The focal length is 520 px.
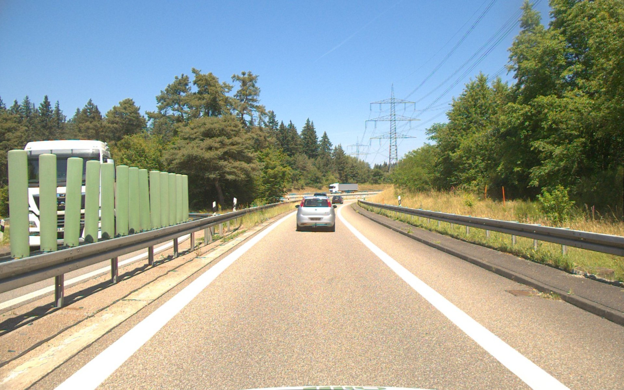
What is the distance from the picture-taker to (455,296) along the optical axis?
8038 millimetres

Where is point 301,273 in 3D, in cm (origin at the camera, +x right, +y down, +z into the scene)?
(-30, 151, 1016)

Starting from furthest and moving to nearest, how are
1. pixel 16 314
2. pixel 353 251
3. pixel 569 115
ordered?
pixel 569 115 → pixel 353 251 → pixel 16 314

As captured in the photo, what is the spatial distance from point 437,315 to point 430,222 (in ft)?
50.5

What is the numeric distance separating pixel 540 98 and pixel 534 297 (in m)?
22.1

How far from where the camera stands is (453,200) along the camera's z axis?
3487cm

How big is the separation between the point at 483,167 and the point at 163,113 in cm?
3572

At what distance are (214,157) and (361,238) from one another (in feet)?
94.5

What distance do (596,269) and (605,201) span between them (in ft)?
46.6

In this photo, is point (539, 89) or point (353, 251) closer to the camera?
point (353, 251)

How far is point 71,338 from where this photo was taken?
5.53 meters

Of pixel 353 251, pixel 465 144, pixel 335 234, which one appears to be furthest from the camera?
pixel 465 144

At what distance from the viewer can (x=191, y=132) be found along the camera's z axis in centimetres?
5017

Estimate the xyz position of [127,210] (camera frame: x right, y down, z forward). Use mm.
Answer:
(-3389, 308, 9376)

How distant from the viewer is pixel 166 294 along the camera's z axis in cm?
795

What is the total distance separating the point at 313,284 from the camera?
8.94 meters

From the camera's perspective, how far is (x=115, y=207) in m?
8.79

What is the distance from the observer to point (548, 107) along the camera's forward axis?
2762 cm

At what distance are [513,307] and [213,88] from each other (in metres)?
51.9

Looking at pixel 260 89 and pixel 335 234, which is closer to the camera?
pixel 335 234

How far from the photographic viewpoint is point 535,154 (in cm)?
2900

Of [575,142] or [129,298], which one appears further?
[575,142]

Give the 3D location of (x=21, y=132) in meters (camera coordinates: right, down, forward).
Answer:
(-41.04, -7.92, 72.85)
